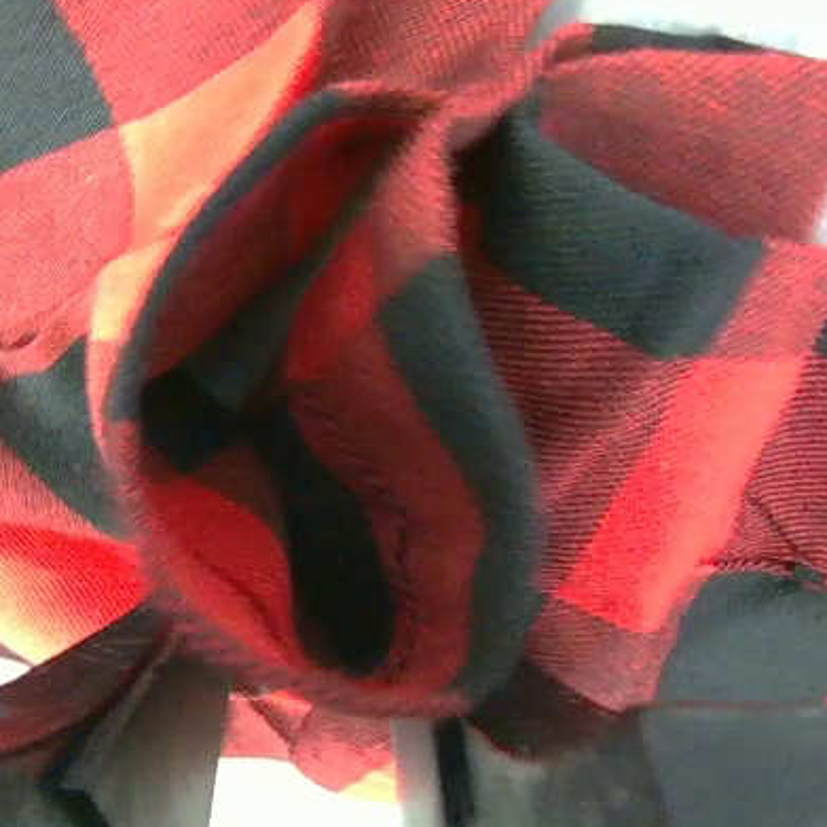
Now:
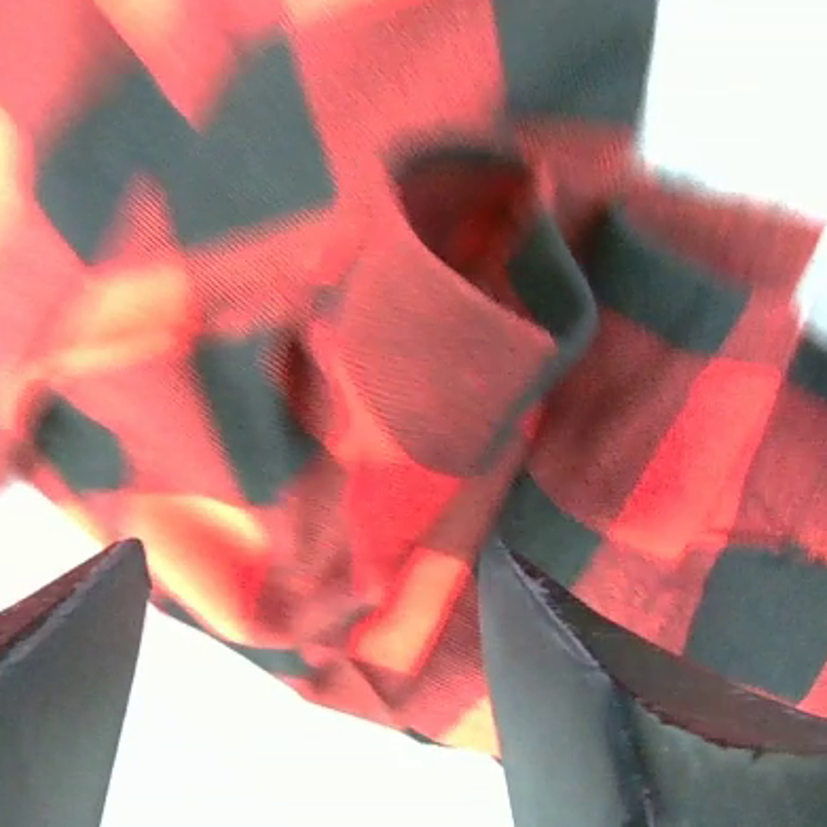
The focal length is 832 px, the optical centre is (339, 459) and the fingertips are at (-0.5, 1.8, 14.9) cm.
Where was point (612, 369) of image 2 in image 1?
[542, 378]
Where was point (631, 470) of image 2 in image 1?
[583, 517]
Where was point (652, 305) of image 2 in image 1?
[601, 279]
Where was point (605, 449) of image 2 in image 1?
[542, 490]
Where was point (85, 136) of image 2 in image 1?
out of view
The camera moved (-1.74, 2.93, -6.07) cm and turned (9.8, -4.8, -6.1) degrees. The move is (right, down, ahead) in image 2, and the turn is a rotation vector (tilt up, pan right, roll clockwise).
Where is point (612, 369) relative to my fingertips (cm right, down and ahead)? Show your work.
Match in image 1: (542, 378)
Lens distortion: small
Without the rotation = (542, 378) rotated by (-9.8, 4.8, 6.1) degrees = (618, 547)
Shift in y = 547 − 369 = 178 px
Pixels from centre = 547 − 459 = 88 px
Depth = (focal length × move down − pixels from centre × move ahead) ÷ shift = (832 × 2.93 − 88 × (-6.07)) ÷ 178 = (2437.76 − (-534.16)) ÷ 178 = 2971.92 ÷ 178 = 16.7 cm
Right of the camera = (x − centre x) × depth ÷ focal length = (612 − 339) × 16.7 ÷ 832 = 5.5 cm
Down from the camera = (y − centre y) × depth ÷ focal length = (369 − 459) × 16.7 ÷ 832 = -1.8 cm
From the fingertips = (right, down, depth) − fingertips = (5.5, -1.8, 16.7) − (-0.5, 1.8, 14.9) = (6.0, -3.6, 1.8) cm
Would closing now pinch that exact spot? no
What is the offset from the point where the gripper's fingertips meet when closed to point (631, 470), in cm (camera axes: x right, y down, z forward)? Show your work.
Match in image 1: (583, 517)
Lens distortion: small
Without the rotation = (583, 517) rotated by (-9.8, 4.8, 6.1) degrees = (654, 698)
Shift in y = 698 − 470 = 228 px
Pixels from centre = 698 − 459 = 239 px
Depth = (focal length × move down − pixels from centre × move ahead) ÷ shift = (832 × 2.93 − 239 × (-6.07)) ÷ 228 = (2437.76 − (-1450.73)) ÷ 228 = 3888.49 ÷ 228 = 17.1 cm
Right of the camera = (x − centre x) × depth ÷ focal length = (631 − 339) × 17.1 ÷ 832 = 6.0 cm
Down from the camera = (y − centre y) × depth ÷ focal length = (470 − 459) × 17.1 ÷ 832 = 0.2 cm
From the fingertips = (right, down, depth) − fingertips = (6.0, 0.2, 17.1) − (-0.5, 1.8, 14.9) = (6.5, -1.6, 2.2) cm
Would closing now pinch that exact spot? no
